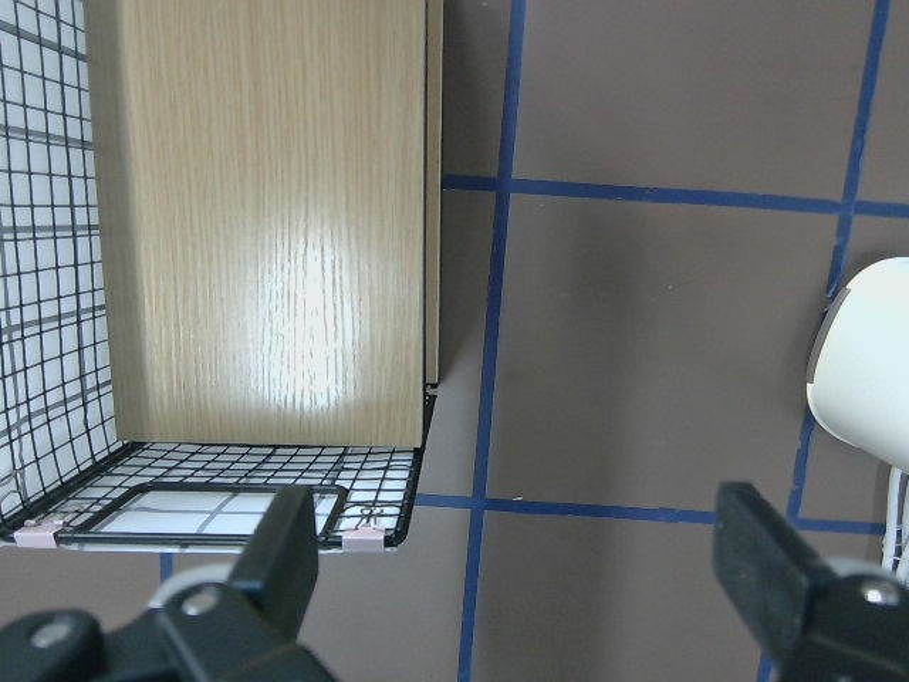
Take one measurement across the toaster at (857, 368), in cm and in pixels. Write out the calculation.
True size ~ 12.4 cm
Opposite edges: (857, 273), (857, 448)
Apparent size = 448 - 273 = 175 px
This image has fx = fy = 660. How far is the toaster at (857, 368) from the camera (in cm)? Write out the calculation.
Depth = focal length * true size / apparent size = 660 * 12.4 / 175 = 46.8 cm
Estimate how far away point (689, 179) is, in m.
0.465
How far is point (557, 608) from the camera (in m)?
0.504
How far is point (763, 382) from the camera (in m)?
0.480
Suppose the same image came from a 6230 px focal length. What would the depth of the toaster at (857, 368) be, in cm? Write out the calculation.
Depth = focal length * true size / apparent size = 6230 * 12.4 / 175 = 441.4 cm
